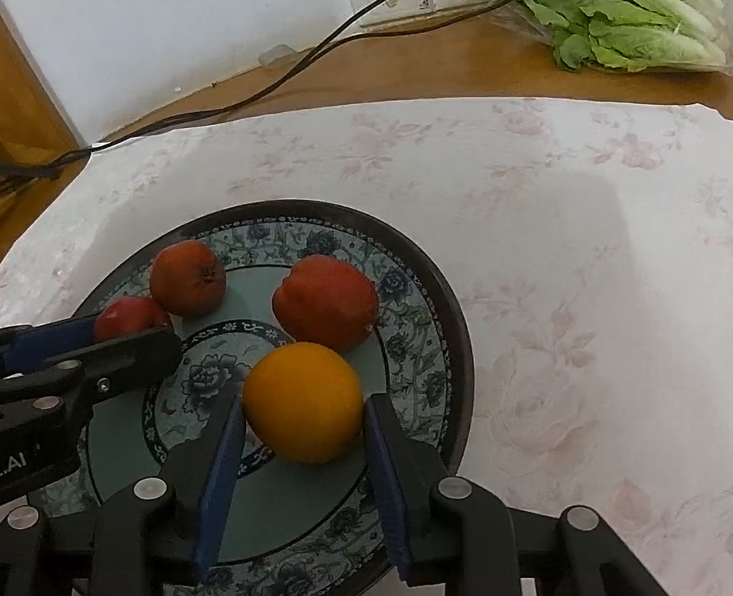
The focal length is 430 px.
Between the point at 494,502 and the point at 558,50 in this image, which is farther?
the point at 558,50

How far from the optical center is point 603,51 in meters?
0.265

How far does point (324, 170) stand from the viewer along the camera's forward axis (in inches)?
9.21

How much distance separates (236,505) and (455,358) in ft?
0.270

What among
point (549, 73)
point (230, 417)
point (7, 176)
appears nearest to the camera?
point (230, 417)

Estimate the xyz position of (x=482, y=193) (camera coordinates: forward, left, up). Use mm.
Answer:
(197, -56, 49)

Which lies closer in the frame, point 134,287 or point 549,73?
point 134,287

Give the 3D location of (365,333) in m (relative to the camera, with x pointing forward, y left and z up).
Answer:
(0.141, 0.000, -0.012)

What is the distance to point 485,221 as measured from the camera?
18.6 cm

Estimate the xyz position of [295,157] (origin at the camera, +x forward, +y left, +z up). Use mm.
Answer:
(253, 42, 86)

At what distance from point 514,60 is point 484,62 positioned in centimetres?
2.7

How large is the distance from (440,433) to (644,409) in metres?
0.073

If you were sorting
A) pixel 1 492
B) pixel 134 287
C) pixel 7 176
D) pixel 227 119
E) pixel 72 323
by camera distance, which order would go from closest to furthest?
pixel 1 492 → pixel 72 323 → pixel 134 287 → pixel 227 119 → pixel 7 176

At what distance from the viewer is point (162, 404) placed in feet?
0.493

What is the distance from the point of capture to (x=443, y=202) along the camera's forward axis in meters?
0.199

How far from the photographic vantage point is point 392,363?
0.143 meters

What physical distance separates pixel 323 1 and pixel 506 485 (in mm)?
448

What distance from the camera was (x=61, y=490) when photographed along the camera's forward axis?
12.3 centimetres

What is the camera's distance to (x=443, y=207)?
7.74 inches

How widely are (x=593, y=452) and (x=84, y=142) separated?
0.517m

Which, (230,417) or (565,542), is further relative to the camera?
(230,417)

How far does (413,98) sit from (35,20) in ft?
1.251

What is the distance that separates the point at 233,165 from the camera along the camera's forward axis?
0.265 meters
